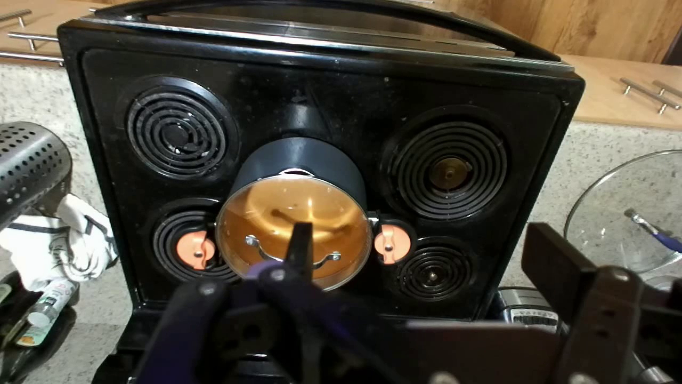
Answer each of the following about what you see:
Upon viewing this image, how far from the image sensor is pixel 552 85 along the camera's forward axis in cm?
58.5

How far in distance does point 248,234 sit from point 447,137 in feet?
1.22

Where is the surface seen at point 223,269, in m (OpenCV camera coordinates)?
(-0.236, 0.148, 0.763)

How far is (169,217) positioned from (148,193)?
5.3 cm

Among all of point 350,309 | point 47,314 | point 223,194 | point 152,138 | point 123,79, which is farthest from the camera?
point 47,314

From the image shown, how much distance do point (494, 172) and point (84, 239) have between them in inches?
30.71

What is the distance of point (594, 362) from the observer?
7.4 centimetres

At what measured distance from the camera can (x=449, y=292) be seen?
0.84 meters

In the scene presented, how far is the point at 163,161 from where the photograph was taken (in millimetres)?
647

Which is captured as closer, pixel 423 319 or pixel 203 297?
pixel 203 297

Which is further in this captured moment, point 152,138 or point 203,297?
point 152,138

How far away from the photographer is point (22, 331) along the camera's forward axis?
746 mm

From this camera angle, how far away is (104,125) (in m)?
0.61

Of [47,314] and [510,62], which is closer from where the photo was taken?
[510,62]

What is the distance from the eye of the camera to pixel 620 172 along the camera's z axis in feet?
2.42

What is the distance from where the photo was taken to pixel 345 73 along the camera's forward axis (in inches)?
22.51

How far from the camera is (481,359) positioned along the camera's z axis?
8.5 centimetres

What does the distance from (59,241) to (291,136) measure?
0.52 metres

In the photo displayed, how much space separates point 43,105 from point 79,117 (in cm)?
5.1

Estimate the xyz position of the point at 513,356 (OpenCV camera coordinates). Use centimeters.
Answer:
(3.7, 3.6, 8.6)

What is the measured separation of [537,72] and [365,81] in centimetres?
25.8

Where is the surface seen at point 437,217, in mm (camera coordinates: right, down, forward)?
(171, 45, 719)

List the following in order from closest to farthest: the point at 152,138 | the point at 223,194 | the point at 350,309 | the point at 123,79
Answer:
the point at 350,309, the point at 123,79, the point at 152,138, the point at 223,194
